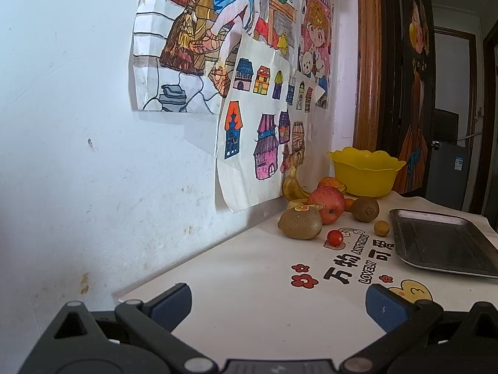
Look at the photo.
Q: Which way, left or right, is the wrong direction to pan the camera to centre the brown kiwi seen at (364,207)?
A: Left
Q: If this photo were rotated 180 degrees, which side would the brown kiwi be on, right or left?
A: Left
